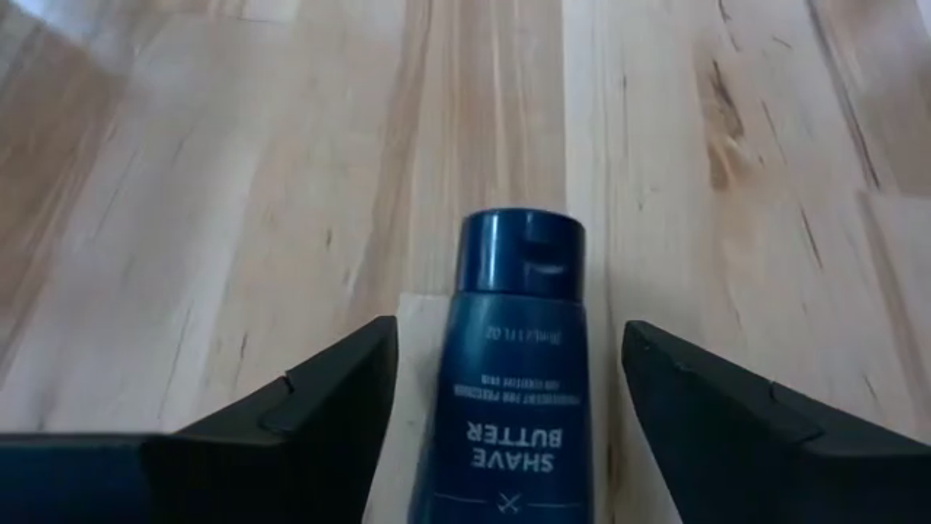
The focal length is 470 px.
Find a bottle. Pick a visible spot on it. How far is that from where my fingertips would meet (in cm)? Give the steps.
Where the fingertips would meet: pixel (512, 348), depth ≈ 11.0 cm
Bottle: pixel (505, 463), depth ≈ 8.7 cm
Ahead = object depth − fingertip depth = 8.7 − 11.0 = -2.3 cm
Right of the fingertips ≈ -0.3 cm
Down from the fingertips ≈ 1.7 cm
Straight-line distance = √(ahead² + right² + down²) = √((-2.3)² + (-0.3)² + 1.7²) = 2.9 cm
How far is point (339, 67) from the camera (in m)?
0.15
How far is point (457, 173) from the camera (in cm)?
13.5
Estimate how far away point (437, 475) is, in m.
0.09
